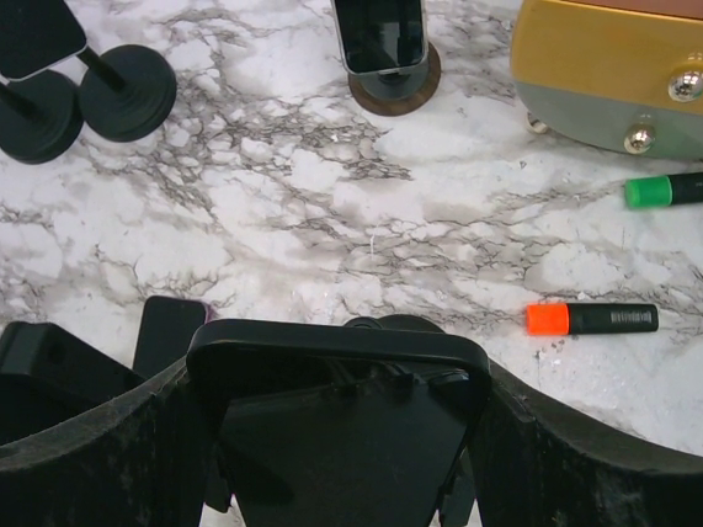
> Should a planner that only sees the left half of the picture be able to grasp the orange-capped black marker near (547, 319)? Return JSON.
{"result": "no"}
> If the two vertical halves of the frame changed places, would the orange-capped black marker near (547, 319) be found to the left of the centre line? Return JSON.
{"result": "yes"}
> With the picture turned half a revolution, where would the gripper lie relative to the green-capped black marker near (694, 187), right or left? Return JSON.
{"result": "right"}
